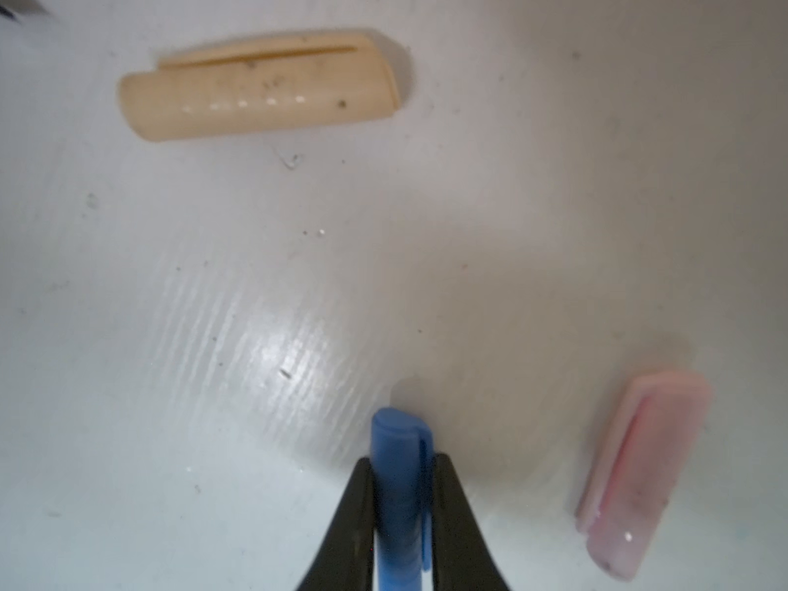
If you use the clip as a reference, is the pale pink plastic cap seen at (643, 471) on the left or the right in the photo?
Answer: right
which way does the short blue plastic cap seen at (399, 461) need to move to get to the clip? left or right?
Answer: left
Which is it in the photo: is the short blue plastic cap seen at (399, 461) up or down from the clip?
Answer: down
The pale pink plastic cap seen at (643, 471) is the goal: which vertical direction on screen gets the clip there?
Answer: down
